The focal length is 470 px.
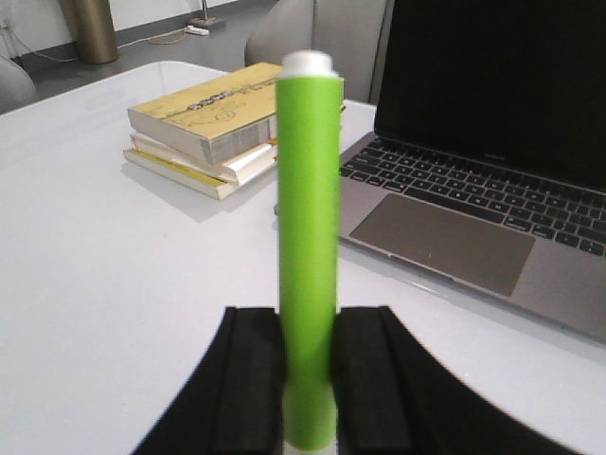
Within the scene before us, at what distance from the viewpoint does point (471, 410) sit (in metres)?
0.07

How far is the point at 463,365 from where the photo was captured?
31.1 cm

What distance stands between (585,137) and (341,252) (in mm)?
271

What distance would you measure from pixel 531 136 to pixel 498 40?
10.3 cm

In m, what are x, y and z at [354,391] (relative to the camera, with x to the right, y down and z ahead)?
(0.010, 0.032, 0.086)

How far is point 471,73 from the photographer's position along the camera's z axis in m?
0.50

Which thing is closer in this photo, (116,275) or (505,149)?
(116,275)

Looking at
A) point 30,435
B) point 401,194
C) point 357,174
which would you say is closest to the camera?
point 30,435

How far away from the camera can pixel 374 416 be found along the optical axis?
8.0 centimetres

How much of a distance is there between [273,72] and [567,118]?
34.2 cm

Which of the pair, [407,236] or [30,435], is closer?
[30,435]

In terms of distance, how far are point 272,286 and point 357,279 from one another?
7.0 centimetres

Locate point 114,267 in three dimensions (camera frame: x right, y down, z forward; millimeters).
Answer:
(-158, 43, 398)

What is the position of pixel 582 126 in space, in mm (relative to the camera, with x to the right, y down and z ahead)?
(275, -88, 458)

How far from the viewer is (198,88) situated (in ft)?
1.86

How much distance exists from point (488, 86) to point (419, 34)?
0.09 metres

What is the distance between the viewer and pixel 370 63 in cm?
95.1

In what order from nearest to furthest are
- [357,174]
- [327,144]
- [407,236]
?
[327,144], [407,236], [357,174]

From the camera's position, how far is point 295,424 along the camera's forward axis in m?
0.11

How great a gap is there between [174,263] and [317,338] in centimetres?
31.4

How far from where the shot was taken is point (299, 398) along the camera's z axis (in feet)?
0.36

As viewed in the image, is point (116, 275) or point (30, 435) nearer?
point (30, 435)

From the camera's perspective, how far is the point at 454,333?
1.093 ft
